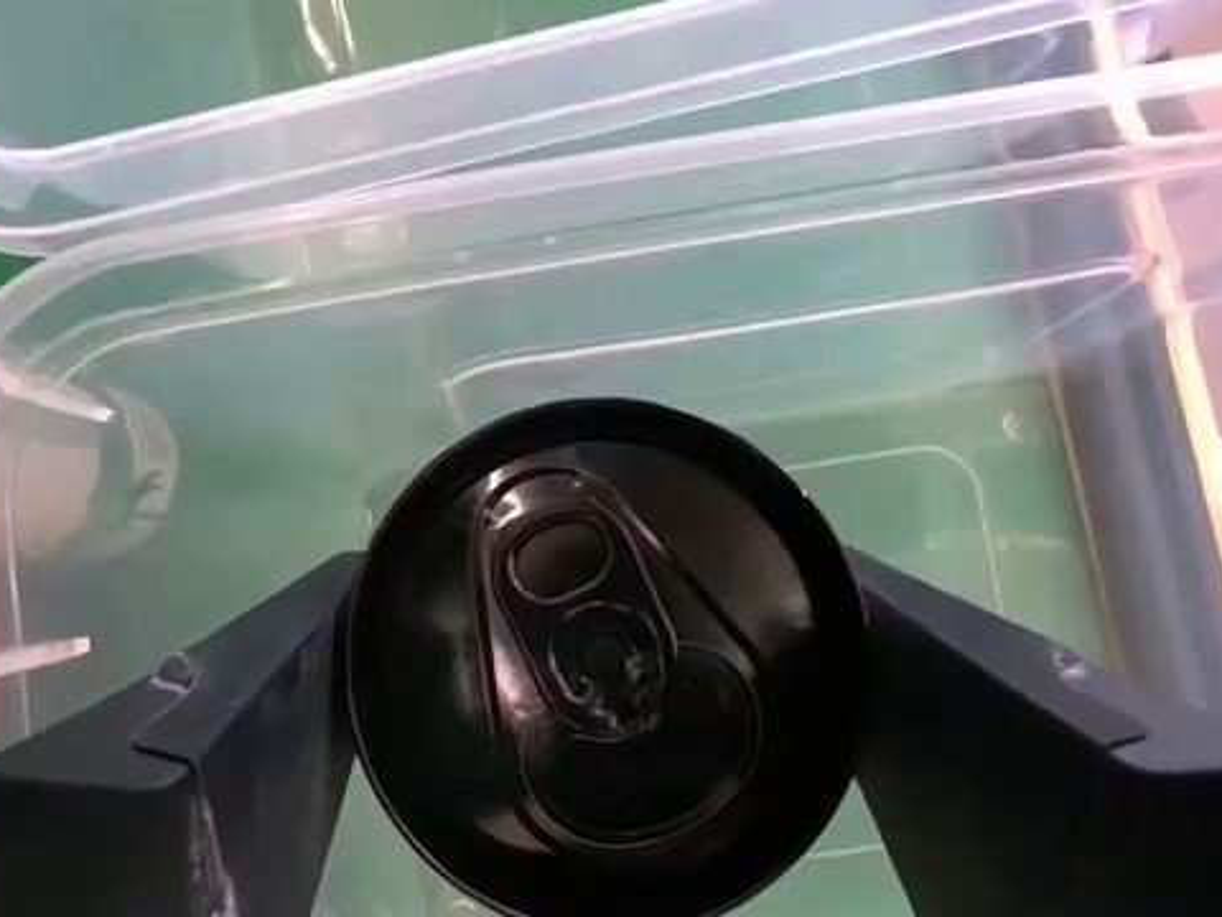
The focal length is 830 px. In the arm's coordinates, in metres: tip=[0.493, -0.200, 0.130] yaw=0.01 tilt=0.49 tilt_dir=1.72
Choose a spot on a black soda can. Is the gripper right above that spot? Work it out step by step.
Black soda can: pixel (602, 625)
Where the gripper would land: (608, 598)
Offset right in the image ≈ -0.002 m
Offset up in the image ≈ -0.002 m
Image right, in the arm's axes = (cos(yaw), sin(yaw)) = (cos(0.01), sin(0.01)) = (1.000, 0.010)
Image up, in the arm's axes = (-sin(yaw), cos(yaw)) = (-0.010, 1.000)
Move = offset right × image right + offset up × image up = -0.002 × (1.000, 0.010) + (-0.002) × (-0.010, 1.000) = (-0.002, -0.002) m
Target = tip + move = (0.493, -0.200) + (-0.002, -0.002) = (0.491, -0.202) m
Distance to move = √((-0.002)² + (-0.002)²) = 0.003 m
Lined up (within 0.02 m)? 0.003 < 0.02, so yes
